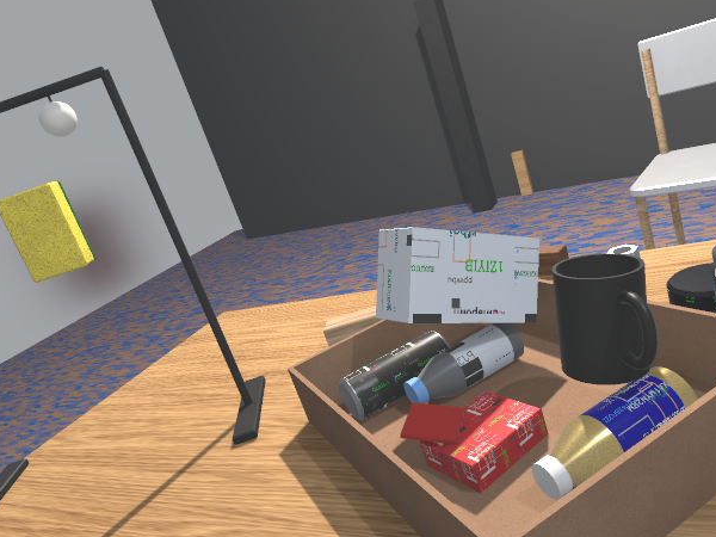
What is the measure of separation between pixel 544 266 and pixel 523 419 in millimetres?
420

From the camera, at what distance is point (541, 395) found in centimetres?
60.9

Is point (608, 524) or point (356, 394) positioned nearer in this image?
point (608, 524)

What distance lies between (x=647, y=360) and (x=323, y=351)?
375 mm

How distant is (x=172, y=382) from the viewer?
39.72 inches

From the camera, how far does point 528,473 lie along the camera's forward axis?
50.8cm

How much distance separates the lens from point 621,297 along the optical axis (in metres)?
0.47

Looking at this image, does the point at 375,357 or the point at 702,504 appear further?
the point at 375,357

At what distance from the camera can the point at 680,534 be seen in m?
0.41

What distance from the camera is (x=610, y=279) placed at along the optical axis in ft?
1.53

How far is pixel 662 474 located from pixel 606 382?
0.10 metres

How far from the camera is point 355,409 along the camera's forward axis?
66.9cm

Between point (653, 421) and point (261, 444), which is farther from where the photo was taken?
point (261, 444)

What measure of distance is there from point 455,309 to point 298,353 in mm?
392

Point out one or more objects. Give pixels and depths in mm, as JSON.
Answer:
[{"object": "ball", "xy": [57, 118], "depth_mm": 673}, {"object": "box", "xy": [456, 277], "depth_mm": 615}, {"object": "bottle", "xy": [465, 363], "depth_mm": 648}]

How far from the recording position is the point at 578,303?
0.48 m

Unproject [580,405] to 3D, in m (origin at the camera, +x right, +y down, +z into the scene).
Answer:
(0.215, 0.132, 0.572)

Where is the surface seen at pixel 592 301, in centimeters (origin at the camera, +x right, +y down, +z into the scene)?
(18.9, 2.6, 47.6)
